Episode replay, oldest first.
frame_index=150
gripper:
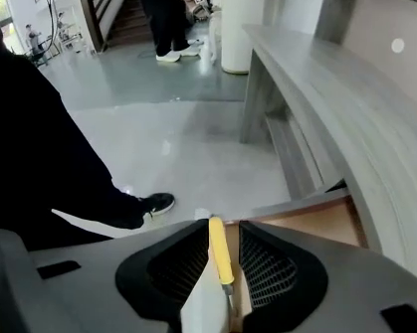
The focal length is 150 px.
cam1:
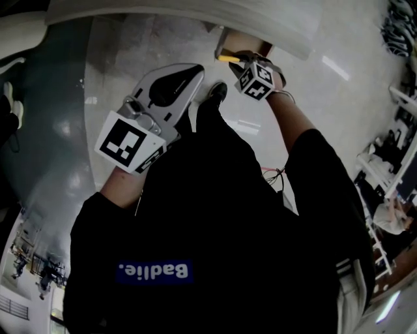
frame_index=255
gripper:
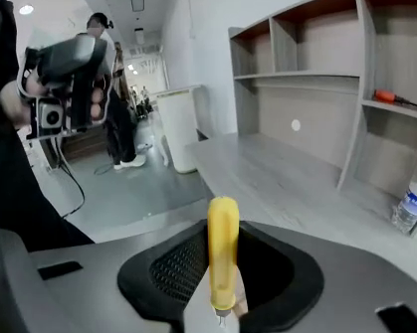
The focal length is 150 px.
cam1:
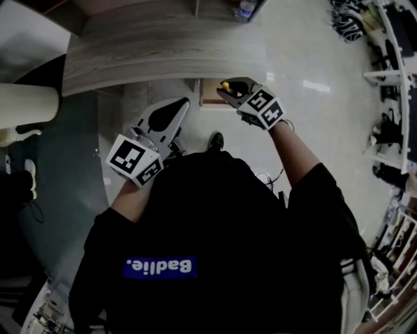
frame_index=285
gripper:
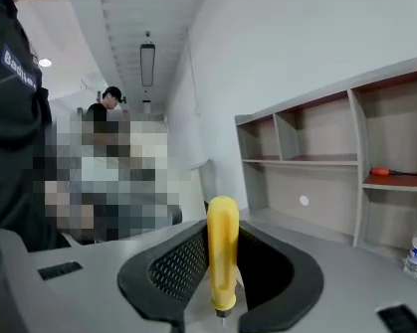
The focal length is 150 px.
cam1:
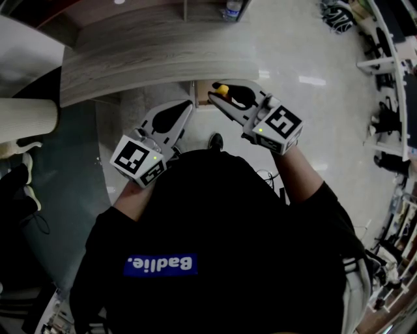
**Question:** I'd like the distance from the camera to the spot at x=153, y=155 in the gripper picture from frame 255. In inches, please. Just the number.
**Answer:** 72.9

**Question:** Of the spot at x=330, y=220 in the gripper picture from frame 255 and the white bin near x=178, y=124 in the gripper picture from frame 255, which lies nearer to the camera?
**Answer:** spot at x=330, y=220 in the gripper picture from frame 255

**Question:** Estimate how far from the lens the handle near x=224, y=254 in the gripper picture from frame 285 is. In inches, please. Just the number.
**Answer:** 3.7

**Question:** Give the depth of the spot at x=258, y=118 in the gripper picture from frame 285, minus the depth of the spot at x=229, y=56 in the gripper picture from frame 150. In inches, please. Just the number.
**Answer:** -11.0

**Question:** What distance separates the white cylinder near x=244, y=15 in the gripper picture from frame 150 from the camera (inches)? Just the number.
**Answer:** 26.5

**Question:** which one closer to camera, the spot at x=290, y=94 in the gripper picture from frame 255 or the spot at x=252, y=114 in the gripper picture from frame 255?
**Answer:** spot at x=290, y=94 in the gripper picture from frame 255

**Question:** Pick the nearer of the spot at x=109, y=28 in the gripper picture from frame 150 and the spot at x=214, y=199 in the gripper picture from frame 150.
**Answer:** spot at x=214, y=199 in the gripper picture from frame 150

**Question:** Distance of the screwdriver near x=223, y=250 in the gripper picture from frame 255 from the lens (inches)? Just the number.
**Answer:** 3.8

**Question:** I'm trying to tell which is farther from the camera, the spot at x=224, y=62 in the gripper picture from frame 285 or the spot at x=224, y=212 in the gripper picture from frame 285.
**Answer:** spot at x=224, y=62 in the gripper picture from frame 285

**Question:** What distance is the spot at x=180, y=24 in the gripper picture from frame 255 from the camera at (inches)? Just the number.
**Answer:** 57.6

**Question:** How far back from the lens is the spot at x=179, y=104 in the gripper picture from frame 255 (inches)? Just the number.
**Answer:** 44.1

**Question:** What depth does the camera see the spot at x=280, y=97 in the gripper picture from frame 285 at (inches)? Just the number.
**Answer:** 24.7

